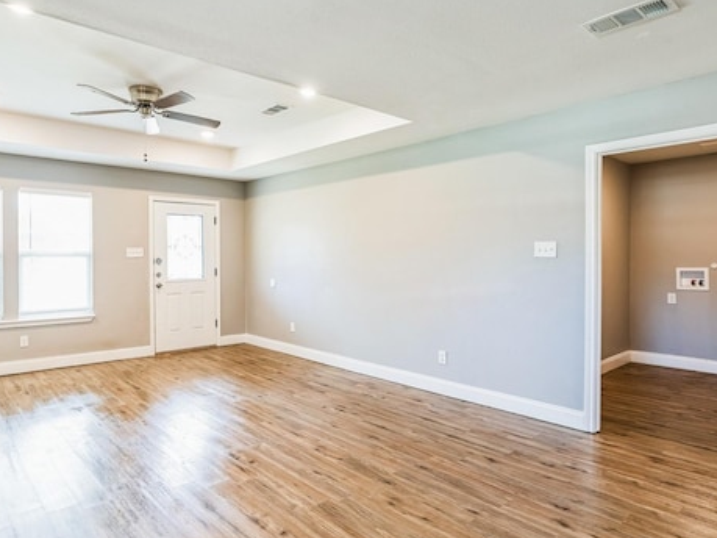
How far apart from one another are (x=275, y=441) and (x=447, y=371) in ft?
6.61

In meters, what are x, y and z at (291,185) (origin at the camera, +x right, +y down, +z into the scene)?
(-0.96, -1.17, 6.53)

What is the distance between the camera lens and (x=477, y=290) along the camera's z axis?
4601mm

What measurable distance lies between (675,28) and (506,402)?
3.01m

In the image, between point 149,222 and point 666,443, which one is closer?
point 666,443

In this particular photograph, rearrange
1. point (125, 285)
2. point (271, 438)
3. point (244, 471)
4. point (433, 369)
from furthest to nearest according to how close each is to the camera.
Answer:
point (125, 285)
point (433, 369)
point (271, 438)
point (244, 471)

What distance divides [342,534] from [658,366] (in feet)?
17.5

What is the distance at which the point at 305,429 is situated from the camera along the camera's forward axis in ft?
12.3

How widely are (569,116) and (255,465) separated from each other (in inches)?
141

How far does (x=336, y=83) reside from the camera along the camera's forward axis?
329 centimetres

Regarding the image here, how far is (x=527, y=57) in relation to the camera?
2.99 meters

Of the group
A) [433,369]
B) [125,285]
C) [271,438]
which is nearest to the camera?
[271,438]

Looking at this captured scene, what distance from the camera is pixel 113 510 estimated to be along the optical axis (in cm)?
245

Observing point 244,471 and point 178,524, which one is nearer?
point 178,524

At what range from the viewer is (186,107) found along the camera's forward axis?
4.51 meters

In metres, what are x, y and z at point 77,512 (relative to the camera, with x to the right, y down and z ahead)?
(-1.54, 1.33, 2.42)

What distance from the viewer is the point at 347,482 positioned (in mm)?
2908

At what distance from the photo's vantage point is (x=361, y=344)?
562 centimetres

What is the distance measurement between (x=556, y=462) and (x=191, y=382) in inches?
141

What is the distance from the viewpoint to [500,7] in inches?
94.0

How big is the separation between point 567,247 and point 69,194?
5526 mm

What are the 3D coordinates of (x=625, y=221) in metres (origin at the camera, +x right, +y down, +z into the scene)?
(3.30, -0.60, 6.31)

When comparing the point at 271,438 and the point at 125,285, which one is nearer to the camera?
the point at 271,438
